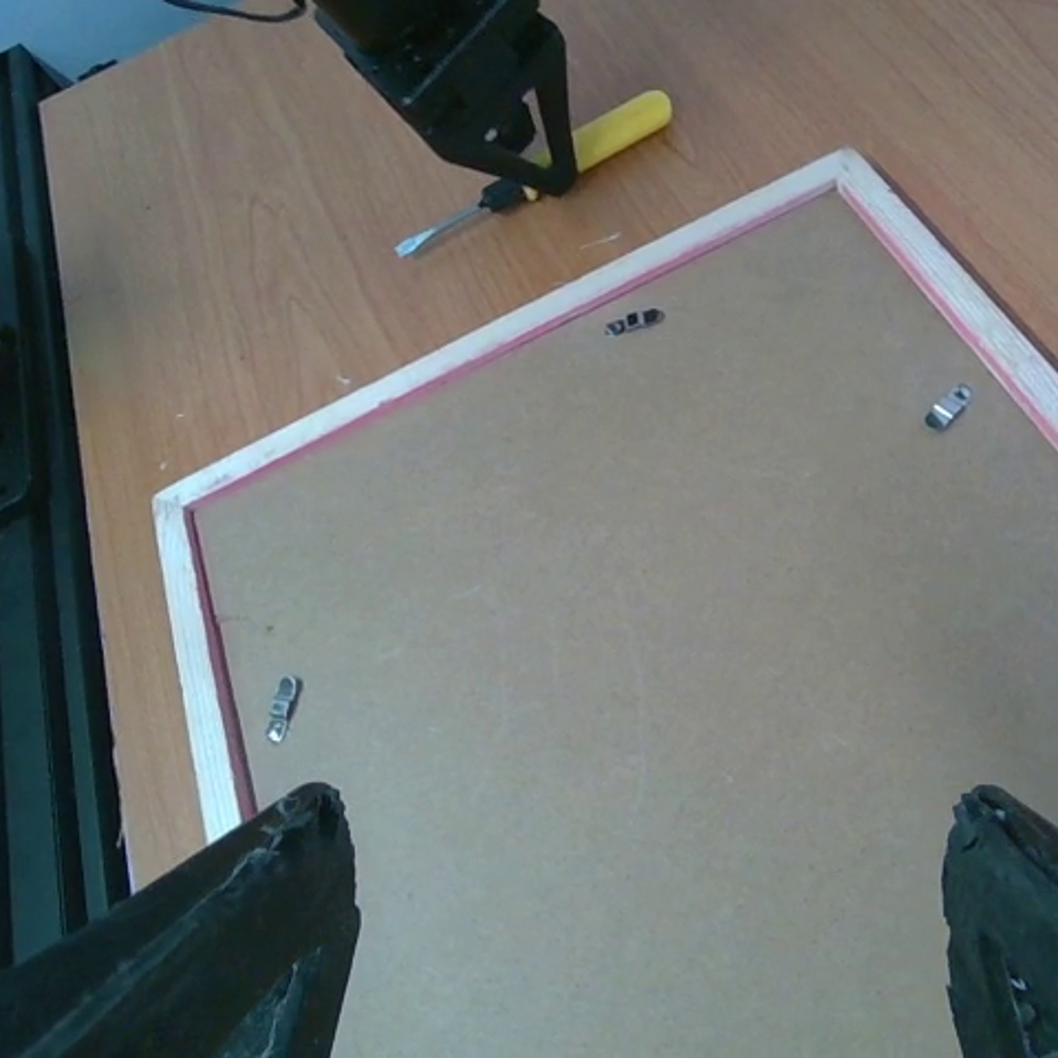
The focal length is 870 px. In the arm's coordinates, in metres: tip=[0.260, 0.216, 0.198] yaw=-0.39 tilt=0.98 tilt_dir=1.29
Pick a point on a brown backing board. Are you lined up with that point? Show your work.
Brown backing board: pixel (662, 633)
Where the gripper would land if lowered straight down: (758, 919)
Offset right in the image ~ -0.027 m
Offset up in the image ~ 0.093 m
Image right, in the arm's axes = (cos(yaw), sin(yaw)) = (cos(-0.39), sin(-0.39)) = (0.925, -0.380)
Image up, in the arm's axes = (-sin(yaw), cos(yaw)) = (0.380, 0.925)
Move = offset right * image right + offset up * image up = -0.027 * (0.925, -0.380) + 0.093 * (0.380, 0.925) = (0.010, 0.096) m
Goal = tip + move = (0.260, 0.216) + (0.010, 0.096) = (0.270, 0.312) m
Length of the move = sqrt(0.010**2 + 0.096**2) = 0.097 m
Lined up (within 0.02 m)? 0.097 >= 0.02, so no
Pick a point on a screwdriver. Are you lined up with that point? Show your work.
Screwdriver: pixel (638, 120)
Where the gripper would land if lowered straight down: (758, 919)
Offset right in the image ~ -0.032 m
Offset up in the image ~ 0.343 m
Image right, in the arm's axes = (cos(yaw), sin(yaw)) = (cos(-0.39), sin(-0.39)) = (0.925, -0.380)
Image up, in the arm's axes = (-sin(yaw), cos(yaw)) = (0.380, 0.925)
Move = offset right * image right + offset up * image up = -0.032 * (0.925, -0.380) + 0.343 * (0.380, 0.925) = (0.101, 0.329) m
Goal = tip + move = (0.260, 0.216) + (0.101, 0.329) = (0.361, 0.545) m
Length of the move = sqrt(0.101**2 + 0.329**2) = 0.344 m
Lined up (within 0.02 m)? 0.344 >= 0.02, so no
